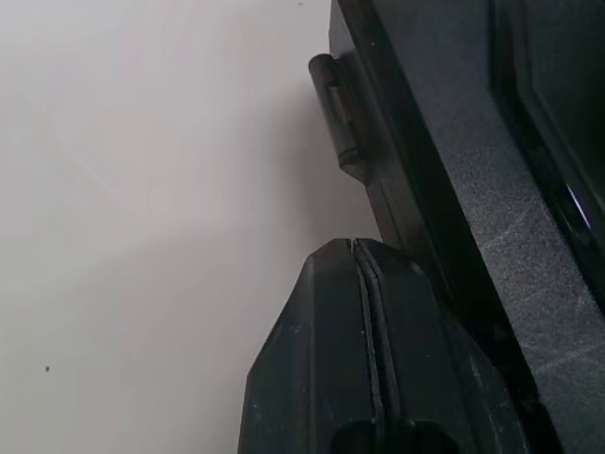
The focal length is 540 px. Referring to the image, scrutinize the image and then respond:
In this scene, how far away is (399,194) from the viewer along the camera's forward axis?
8.9 centimetres

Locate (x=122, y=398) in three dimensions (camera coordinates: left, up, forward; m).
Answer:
(0.033, -0.031, 0.098)

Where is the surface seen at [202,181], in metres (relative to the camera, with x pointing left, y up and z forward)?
(0.022, 0.010, 0.116)

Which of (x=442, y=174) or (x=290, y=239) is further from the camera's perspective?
(x=290, y=239)

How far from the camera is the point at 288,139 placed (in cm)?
12.0

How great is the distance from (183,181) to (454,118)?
0.191 feet

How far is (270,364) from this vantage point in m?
0.063

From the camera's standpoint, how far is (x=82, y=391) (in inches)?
3.88

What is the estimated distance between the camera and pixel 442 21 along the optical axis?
9.5 centimetres

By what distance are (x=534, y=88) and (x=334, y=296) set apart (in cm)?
5.2

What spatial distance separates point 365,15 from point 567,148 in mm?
42

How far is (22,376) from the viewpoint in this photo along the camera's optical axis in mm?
100

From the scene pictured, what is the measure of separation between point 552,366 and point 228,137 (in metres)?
0.079

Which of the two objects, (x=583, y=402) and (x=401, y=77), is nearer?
(x=583, y=402)

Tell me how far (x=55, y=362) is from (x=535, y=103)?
9.8 centimetres

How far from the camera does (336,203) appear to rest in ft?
0.375

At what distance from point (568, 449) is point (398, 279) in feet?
0.096

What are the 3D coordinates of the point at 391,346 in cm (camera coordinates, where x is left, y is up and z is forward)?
(-1.1, -1.4, 6.5)

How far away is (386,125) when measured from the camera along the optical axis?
0.091m

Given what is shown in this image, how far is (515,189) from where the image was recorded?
8.3 centimetres
